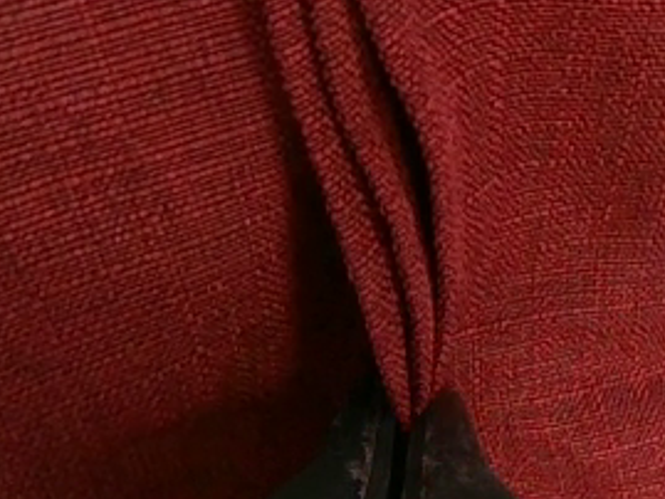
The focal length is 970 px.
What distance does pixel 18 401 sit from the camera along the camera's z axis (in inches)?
4.61

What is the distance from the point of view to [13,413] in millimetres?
117

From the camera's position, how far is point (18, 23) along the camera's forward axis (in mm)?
103

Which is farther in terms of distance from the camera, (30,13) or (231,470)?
(231,470)

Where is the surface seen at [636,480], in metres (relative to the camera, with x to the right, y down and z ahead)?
(0.053, 0.040, 0.163)

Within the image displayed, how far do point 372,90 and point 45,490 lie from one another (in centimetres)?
6.4

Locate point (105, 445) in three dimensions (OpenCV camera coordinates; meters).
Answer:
(-0.028, 0.025, 0.124)

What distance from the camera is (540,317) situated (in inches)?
5.63

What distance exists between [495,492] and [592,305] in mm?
57

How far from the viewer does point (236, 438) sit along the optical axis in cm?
13.3

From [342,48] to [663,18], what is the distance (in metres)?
0.046

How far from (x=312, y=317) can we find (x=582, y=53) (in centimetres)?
5.1

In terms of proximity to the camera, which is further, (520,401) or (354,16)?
(520,401)

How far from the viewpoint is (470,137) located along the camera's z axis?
0.128m

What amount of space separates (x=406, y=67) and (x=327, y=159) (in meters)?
0.015

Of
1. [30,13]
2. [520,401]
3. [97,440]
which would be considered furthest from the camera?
[520,401]

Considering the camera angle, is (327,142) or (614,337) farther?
(614,337)

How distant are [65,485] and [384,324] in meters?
0.045

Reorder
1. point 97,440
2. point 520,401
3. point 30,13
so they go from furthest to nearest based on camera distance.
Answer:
1. point 520,401
2. point 97,440
3. point 30,13

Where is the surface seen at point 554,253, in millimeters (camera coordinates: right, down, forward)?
(33, 1, 139)

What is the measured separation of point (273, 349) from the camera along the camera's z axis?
0.129 m

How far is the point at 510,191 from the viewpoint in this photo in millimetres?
133

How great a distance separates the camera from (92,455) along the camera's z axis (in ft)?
0.407
